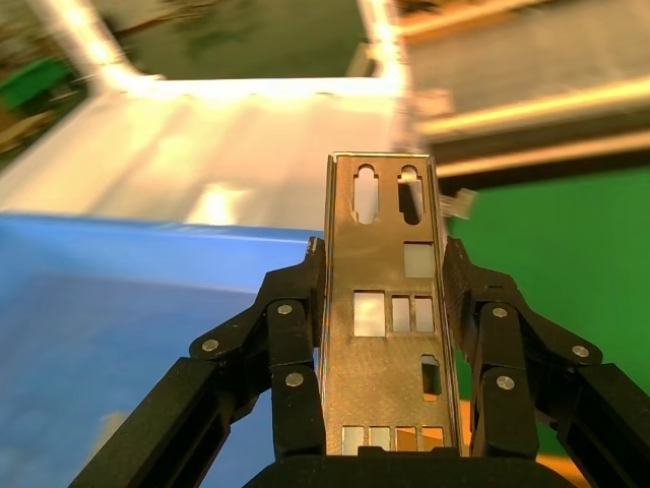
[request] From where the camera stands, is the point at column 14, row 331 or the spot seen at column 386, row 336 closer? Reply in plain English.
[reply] That's the spot seen at column 386, row 336.
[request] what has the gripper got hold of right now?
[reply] a metal plate with cutouts
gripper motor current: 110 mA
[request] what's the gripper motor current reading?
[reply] the gripper motor current is 110 mA.
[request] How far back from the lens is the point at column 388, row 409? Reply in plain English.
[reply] Maybe 14.3 cm.
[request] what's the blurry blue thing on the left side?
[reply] a blue bin or tray
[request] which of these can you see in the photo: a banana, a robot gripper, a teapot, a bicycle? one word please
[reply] gripper
